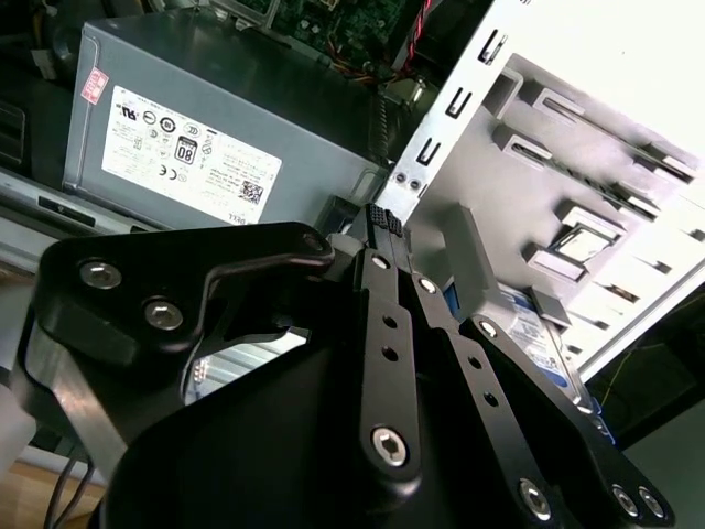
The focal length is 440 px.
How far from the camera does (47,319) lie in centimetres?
6.8

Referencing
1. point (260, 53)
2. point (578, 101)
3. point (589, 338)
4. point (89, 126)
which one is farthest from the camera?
point (589, 338)

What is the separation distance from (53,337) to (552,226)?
1.262 ft

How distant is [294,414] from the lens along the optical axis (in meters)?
0.07

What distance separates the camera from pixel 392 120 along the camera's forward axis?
275 mm

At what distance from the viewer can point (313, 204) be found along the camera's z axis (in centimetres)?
21.1

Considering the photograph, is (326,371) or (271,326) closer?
(326,371)

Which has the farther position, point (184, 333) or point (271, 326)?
point (271, 326)

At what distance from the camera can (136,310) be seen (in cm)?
7.0

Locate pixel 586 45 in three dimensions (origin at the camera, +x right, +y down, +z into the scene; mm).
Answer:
(168, -155, 308)

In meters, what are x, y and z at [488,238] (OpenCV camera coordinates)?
(0.123, -0.021, 0.389)

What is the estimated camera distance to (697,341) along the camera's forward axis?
1.46 metres

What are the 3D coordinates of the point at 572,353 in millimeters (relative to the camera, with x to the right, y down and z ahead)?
(239, 98, 469)

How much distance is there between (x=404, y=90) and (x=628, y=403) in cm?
180.3

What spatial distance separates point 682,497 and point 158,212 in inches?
79.40

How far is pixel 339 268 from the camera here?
0.12 meters

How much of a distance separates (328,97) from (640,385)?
1.80m

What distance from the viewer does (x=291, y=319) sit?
111mm

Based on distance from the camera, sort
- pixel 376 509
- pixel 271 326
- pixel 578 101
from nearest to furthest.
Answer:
1. pixel 376 509
2. pixel 271 326
3. pixel 578 101

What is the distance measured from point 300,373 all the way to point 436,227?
321 millimetres

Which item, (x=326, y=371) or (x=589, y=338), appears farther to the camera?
(x=589, y=338)

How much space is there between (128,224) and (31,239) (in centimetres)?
5.6

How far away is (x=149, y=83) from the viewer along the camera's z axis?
0.604 feet
